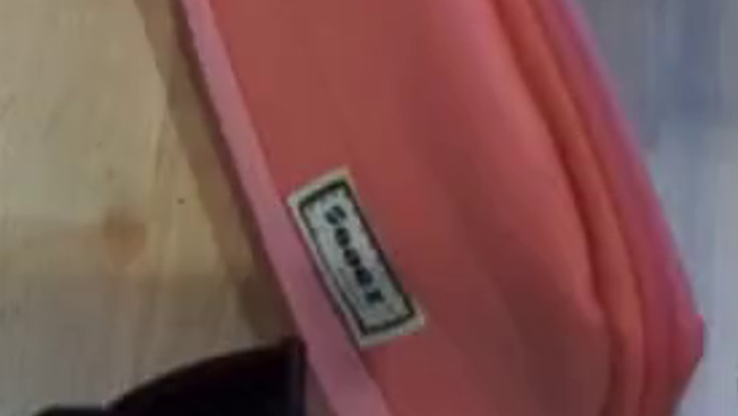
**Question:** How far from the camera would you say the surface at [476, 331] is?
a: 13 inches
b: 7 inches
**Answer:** b

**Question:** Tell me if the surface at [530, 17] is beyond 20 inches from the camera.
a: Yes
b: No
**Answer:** b

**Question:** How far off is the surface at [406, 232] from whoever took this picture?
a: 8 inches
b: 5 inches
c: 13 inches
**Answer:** a

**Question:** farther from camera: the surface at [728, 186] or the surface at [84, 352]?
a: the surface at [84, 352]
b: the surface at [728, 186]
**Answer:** b

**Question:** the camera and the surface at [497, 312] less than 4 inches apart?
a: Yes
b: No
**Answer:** b

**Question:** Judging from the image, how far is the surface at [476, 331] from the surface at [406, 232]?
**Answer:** 1 inch

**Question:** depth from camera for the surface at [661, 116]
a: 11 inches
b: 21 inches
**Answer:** a

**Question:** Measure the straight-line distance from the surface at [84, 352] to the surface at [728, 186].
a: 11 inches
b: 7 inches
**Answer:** b

